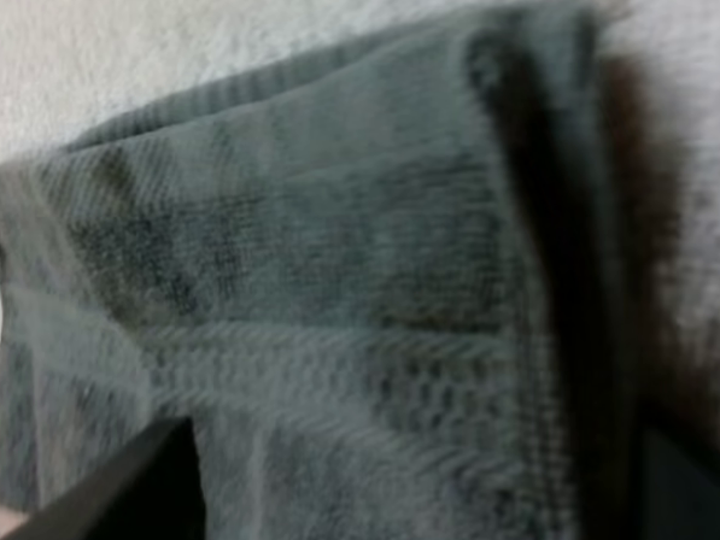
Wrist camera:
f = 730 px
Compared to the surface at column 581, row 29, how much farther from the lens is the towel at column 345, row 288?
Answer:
1.4 inches
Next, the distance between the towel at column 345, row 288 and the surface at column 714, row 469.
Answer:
2.8 inches
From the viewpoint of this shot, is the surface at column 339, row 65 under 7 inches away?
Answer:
Yes
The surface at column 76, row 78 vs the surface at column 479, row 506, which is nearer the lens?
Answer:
The surface at column 479, row 506
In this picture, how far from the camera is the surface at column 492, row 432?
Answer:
4.5 inches
